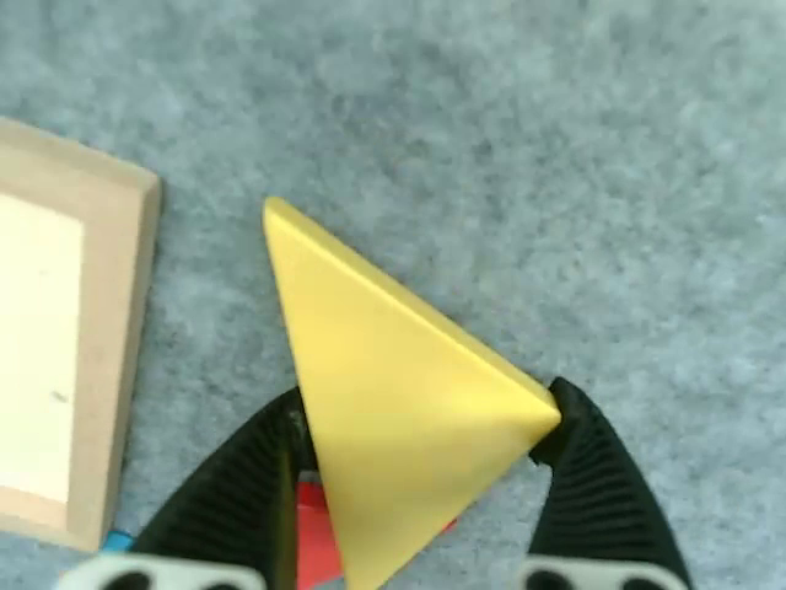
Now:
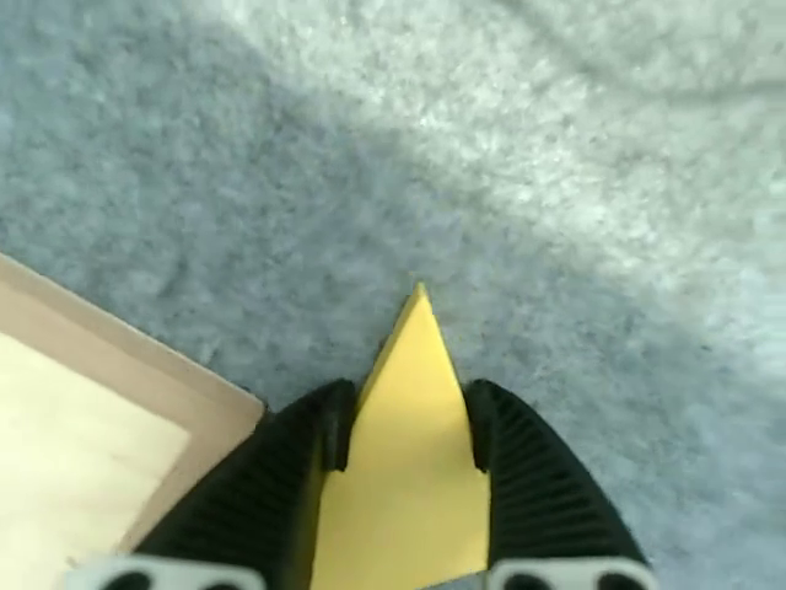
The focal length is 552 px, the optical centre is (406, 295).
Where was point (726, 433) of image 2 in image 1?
[746, 137]
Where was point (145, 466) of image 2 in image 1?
[63, 293]
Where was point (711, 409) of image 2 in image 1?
[721, 105]
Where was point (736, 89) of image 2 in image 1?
out of view
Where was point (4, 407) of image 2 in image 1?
out of view
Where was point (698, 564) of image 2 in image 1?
[732, 330]
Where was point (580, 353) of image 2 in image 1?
[526, 51]
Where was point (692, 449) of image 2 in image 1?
[701, 169]
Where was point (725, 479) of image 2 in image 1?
[753, 207]
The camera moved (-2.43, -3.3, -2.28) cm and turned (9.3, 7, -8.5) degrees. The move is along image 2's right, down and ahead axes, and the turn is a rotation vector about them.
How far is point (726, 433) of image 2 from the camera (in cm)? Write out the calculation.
In image 1: (746, 137)
Lens distortion: small
With the camera's turn undone = (746, 137) rotated by (-9.3, -7, 8.5) degrees = (664, 279)
Shift in y = 279 - 433 = -154 px
Pixels from centre = 279 - 295 = -16 px
Depth = (focal length * move down - pixels from centre * move ahead) / shift = (552 * (-3.3) - (-16) * (-2.28)) / (-154) = (-1821.6 - 36.48) / (-154) = -1858.08 / (-154) = 12.1 cm
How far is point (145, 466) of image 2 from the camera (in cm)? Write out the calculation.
In image 1: (63, 293)
Lens distortion: small
With the camera's turn undone = (63, 293) rotated by (-9.3, -7, 8.5) degrees = (-43, 326)
Shift in x = -43 - 145 = -188 px
Pixels from centre = -43 - 406 = -449 px
Depth = (focal length * move right - pixels from centre * move ahead) / shift = (552 * (-2.43) - (-449) * (-2.28)) / (-188) = (-1341.36 - 1023.72) / (-188) = -2365.08 / (-188) = 12.6 cm
